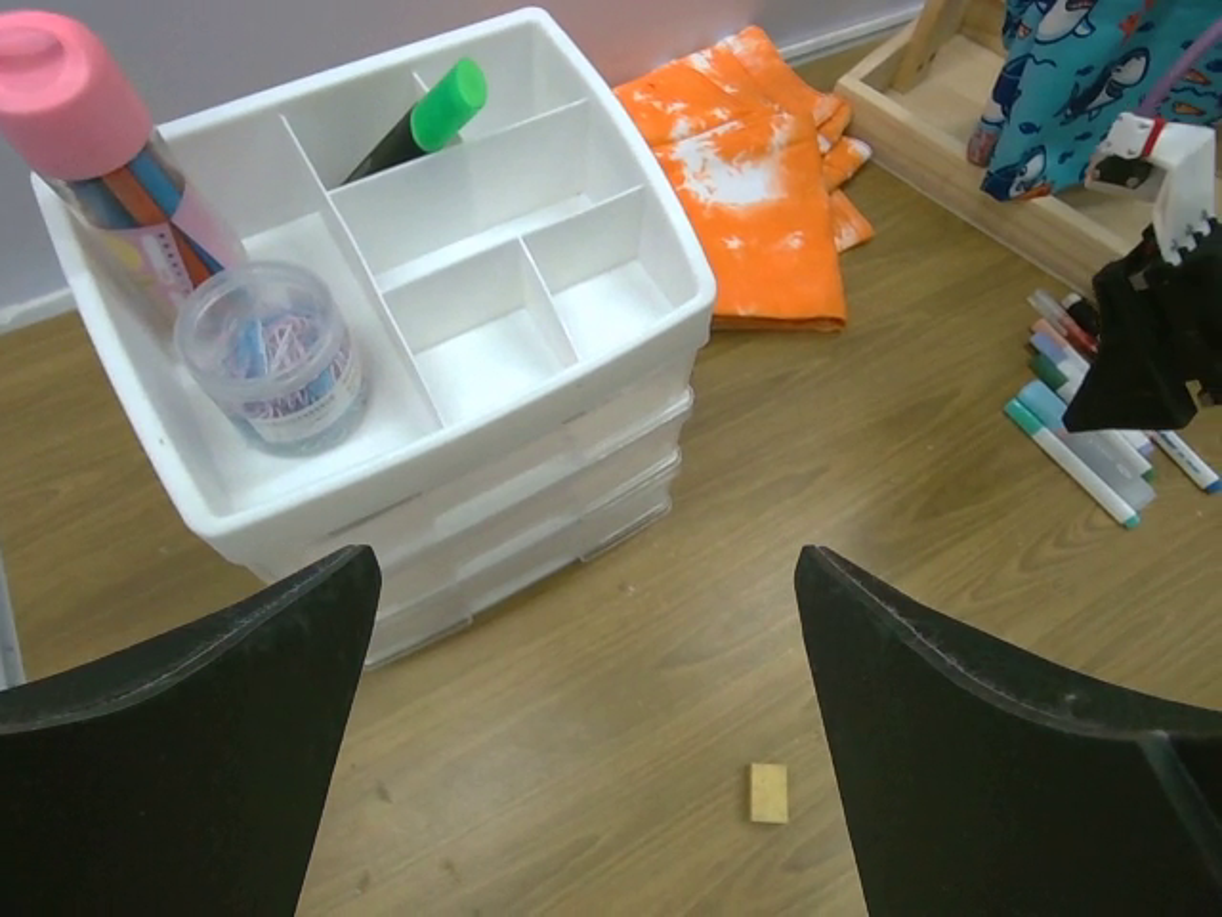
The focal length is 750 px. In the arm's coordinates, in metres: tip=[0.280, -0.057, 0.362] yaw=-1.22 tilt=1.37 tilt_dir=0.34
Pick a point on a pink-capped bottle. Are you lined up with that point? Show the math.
Pink-capped bottle: at (73, 115)
Going straight down, the gripper lands at: (584, 771)
Gap right in the picture ~ -0.165 m
Gap up in the picture ~ 0.154 m
Picture right, in the arm's axes = (cos(yaw), sin(yaw)) = (cos(-1.22), sin(-1.22)) = (0.344, -0.939)
Picture up, in the arm's axes = (-sin(yaw), cos(yaw)) = (0.939, 0.344)
Move = gap right * picture right + gap up * picture up = -0.165 * (0.344, -0.939) + 0.154 * (0.939, 0.344) = (0.088, 0.208) m
Target = tip + move = (0.280, -0.057) + (0.088, 0.208) = (0.368, 0.151) m
Distance to move = sqrt(0.088**2 + 0.208**2) = 0.226 m
Lined up (within 0.02 m)? 0.226 >= 0.02, so no
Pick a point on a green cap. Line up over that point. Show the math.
Green cap: at (455, 100)
Going straight down, the gripper lands at: (584, 771)
Gap right in the picture ~ -0.055 m
Gap up in the picture ~ 0.215 m
Picture right, in the arm's axes = (cos(yaw), sin(yaw)) = (cos(-1.22), sin(-1.22)) = (0.344, -0.939)
Picture up, in the arm's axes = (-sin(yaw), cos(yaw)) = (0.939, 0.344)
Move = gap right * picture right + gap up * picture up = -0.055 * (0.344, -0.939) + 0.215 * (0.939, 0.344) = (0.183, 0.126) m
Target = tip + move = (0.280, -0.057) + (0.183, 0.126) = (0.463, 0.069) m
Distance to move = sqrt(0.183**2 + 0.126**2) = 0.222 m
Lined up to begin with (within 0.02 m)? 0.222 >= 0.02, so no
